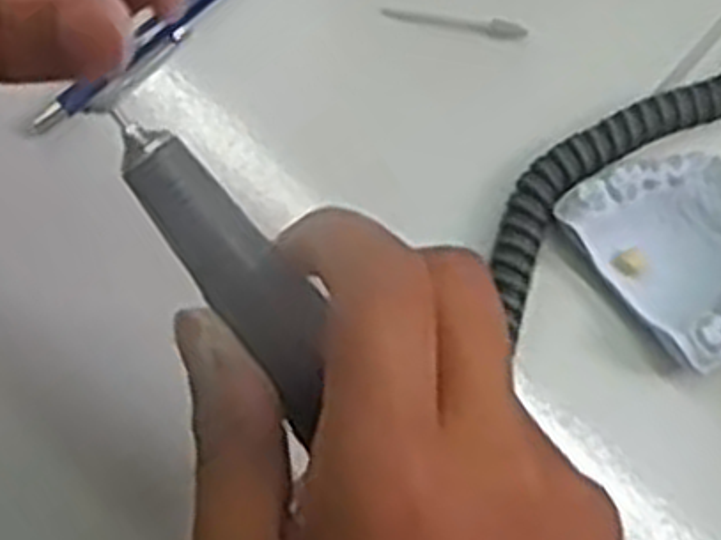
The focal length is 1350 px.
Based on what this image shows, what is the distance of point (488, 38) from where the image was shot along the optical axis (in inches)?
17.13

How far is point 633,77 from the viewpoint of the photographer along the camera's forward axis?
432mm

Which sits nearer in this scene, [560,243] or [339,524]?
[339,524]

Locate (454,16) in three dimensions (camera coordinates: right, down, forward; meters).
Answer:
(0.030, -0.082, 0.437)

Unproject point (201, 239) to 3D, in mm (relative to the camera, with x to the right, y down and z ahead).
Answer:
(-36, -7, 300)

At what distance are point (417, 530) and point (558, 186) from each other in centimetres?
17.5

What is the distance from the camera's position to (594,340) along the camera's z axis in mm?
409

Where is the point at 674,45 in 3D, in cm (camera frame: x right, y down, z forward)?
(9.9, -7.2, 43.8)

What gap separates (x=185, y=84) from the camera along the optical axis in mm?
420

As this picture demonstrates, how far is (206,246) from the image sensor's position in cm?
30.1

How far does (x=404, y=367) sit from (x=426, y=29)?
194mm

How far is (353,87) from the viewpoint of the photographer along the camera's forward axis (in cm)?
42.7

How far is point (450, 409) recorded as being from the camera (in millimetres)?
269

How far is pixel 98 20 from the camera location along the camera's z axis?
255 millimetres

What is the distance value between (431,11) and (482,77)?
2.8cm

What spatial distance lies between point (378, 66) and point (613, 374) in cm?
12.1

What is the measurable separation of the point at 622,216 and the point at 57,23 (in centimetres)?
20.6

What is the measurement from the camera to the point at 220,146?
0.412 m

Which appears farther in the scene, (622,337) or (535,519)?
(622,337)

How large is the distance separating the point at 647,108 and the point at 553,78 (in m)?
0.030

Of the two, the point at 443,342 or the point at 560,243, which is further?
the point at 560,243
